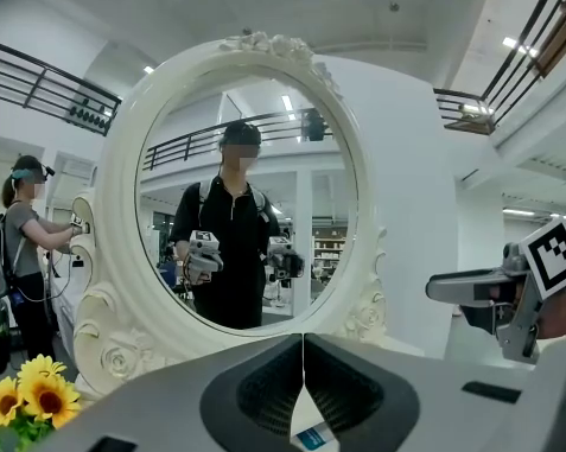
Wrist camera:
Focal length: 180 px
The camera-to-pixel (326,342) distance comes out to 8.4 cm.
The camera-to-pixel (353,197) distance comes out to 44.0 cm.
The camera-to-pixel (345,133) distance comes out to 42.6 cm.
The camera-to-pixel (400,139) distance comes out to 68.3 cm.
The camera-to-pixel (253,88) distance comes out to 385.7 cm.
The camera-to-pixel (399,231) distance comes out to 63.0 cm.
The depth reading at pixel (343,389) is 5.9 cm.
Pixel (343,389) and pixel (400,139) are 92.8 cm apart.
